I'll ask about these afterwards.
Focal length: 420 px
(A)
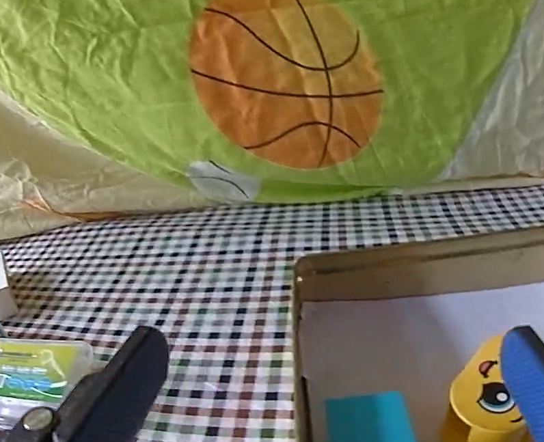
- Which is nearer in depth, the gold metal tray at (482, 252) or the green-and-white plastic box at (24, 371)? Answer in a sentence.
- The green-and-white plastic box is nearer the lens.
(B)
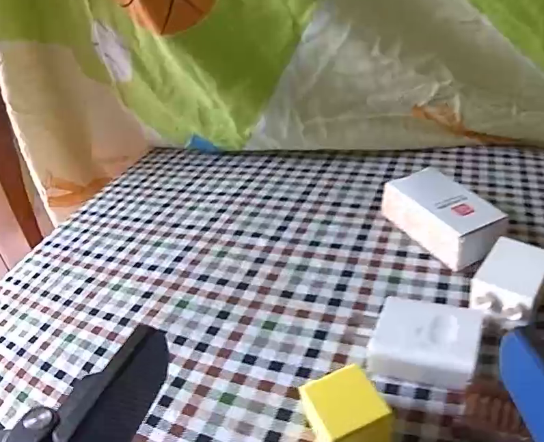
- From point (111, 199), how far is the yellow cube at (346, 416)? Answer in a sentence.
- It comes to 30.5 cm.
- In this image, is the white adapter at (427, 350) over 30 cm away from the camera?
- Nope
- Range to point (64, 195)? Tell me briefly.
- Roughly 46.1 cm from the viewpoint.
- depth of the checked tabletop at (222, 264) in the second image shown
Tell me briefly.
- 26.4 cm or so.
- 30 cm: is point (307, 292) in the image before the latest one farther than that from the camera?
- Nope
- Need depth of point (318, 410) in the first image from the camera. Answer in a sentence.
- I'd say 18.8 cm.
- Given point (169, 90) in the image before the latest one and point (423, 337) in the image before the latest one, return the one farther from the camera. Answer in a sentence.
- The more distant is point (169, 90) in the image before the latest one.
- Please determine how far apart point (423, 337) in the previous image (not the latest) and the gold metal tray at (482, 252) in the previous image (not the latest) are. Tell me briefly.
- About 6.4 cm.
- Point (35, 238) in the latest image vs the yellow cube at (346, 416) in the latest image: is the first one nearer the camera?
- Nope
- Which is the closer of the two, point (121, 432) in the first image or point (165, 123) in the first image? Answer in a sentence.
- It looks like point (121, 432) in the first image is nearer.
